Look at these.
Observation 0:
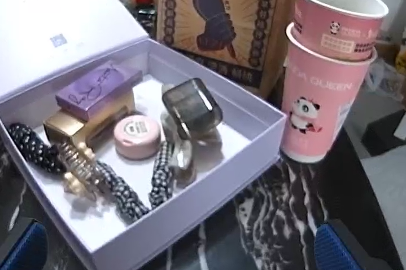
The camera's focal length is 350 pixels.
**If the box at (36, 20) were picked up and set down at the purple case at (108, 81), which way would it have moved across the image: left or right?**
right

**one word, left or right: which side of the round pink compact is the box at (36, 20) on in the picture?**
left

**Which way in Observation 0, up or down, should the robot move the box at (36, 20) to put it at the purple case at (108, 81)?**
down

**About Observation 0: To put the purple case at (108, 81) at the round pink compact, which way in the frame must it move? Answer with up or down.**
down

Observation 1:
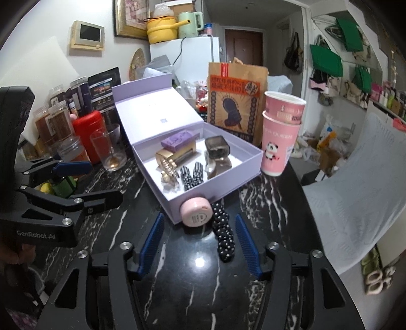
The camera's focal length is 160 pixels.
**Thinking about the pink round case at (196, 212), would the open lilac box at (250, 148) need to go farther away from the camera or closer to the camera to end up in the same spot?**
closer

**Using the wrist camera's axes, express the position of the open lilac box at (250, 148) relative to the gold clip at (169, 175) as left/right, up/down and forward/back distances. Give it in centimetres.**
right by 17.3 cm, up by 5.9 cm, forward by 3.5 cm

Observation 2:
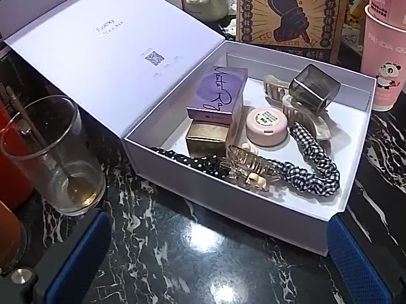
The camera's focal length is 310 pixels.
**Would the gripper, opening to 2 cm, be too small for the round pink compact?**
yep

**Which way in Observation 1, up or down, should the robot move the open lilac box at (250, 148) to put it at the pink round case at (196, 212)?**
down

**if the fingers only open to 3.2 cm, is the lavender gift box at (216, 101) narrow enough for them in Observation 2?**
nope

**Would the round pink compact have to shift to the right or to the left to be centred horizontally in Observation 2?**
left

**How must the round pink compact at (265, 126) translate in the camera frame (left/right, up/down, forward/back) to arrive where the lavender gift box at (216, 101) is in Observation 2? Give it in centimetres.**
left by 5.6 cm, up by 2.7 cm, back by 1.3 cm

